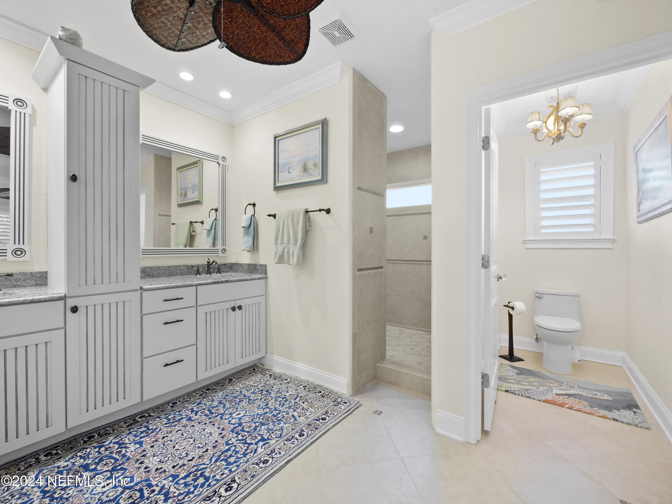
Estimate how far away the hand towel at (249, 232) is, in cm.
270.5
